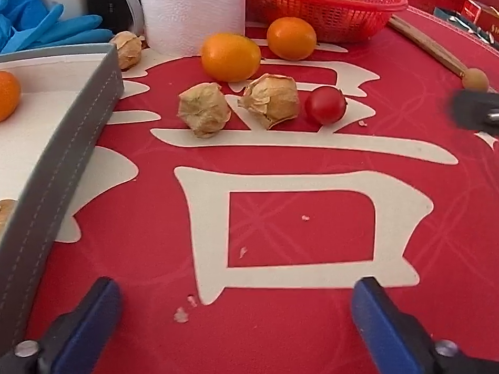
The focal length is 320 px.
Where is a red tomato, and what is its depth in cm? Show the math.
Pixel: (325, 106)
Edge pixels: (316, 88), (334, 123)
Size in pixels = sqrt((334 - 316)**2 + (123 - 88)**2) = 39 px
Actual size ~ 2.2 cm
Distance from the camera = focal length * actual size / size in pixels = 320 * 2.2 / 39 = 18.1 cm
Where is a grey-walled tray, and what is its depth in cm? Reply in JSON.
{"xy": [70, 173], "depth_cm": 14.1}
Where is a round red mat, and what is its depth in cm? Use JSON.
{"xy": [479, 255], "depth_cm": 12.9}
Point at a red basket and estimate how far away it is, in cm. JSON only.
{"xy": [373, 8], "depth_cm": 19.3}
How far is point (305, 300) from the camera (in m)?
0.118
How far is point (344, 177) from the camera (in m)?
0.156
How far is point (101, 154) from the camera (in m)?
0.161
